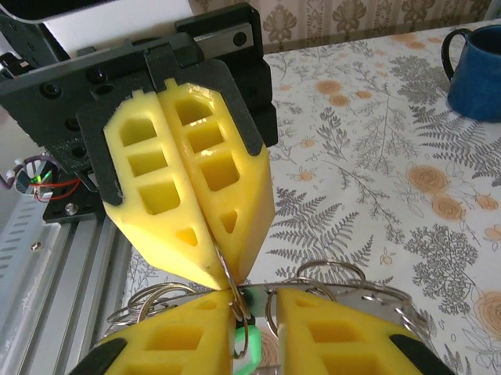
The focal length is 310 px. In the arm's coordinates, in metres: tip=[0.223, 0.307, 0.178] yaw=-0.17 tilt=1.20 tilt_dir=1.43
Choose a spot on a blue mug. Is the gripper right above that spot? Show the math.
Blue mug: pixel (473, 97)
Going straight down, the gripper lands at: (256, 303)
Gap right in the picture ≈ 0.261 m
Gap up in the picture ≈ 0.287 m
Picture right, in the arm's axes = (cos(yaw), sin(yaw)) = (cos(-0.17), sin(-0.17)) = (0.986, -0.169)
Picture up, in the arm's axes = (-sin(yaw), cos(yaw)) = (0.169, 0.986)
Move = gap right · picture right + gap up · picture up = 0.261 · (0.986, -0.169) + 0.287 · (0.169, 0.986) = (0.306, 0.239) m
New position = tip + move = (0.223, 0.307) + (0.306, 0.239) = (0.529, 0.546) m
Distance to move = √(0.306² + 0.239²) = 0.388 m
Lined up (within 0.02 m)? 0.388 ≥ 0.02, so no
